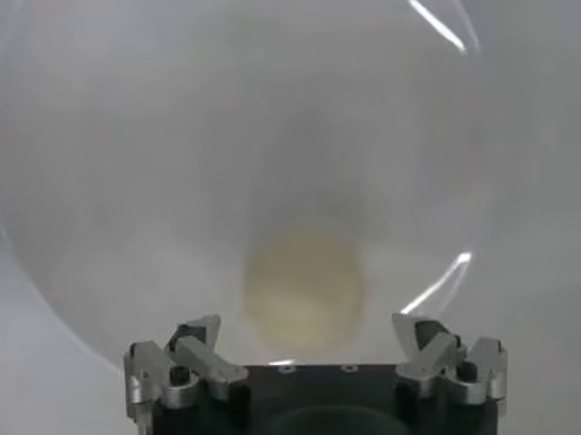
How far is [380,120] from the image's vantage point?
285 mm

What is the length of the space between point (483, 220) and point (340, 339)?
133 mm

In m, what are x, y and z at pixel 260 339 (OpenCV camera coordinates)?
(-0.020, 0.080, 0.287)

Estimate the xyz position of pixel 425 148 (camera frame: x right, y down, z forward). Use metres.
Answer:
(0.091, -0.046, 0.295)

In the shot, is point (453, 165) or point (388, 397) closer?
point (388, 397)

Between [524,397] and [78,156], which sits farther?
[524,397]

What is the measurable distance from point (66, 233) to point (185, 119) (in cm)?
9.7

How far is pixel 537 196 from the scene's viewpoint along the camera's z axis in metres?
0.32

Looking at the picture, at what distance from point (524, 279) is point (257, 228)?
20.6 cm

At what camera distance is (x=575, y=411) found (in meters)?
0.35

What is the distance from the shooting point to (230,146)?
27.0 cm

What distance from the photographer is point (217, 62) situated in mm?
262

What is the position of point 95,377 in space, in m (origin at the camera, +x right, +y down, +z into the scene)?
(-0.121, 0.099, 0.267)

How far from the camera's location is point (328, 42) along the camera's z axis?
0.27 m

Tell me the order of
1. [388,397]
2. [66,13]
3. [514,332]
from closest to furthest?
[388,397] → [66,13] → [514,332]

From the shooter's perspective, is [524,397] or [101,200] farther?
[524,397]

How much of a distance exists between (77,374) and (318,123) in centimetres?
21.6

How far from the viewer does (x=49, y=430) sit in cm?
26.5

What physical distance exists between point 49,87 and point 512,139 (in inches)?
11.84

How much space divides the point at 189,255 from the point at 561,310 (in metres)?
0.29

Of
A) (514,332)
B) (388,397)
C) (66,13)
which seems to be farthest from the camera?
(514,332)

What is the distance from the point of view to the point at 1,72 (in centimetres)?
23.7

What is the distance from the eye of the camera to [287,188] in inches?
11.04
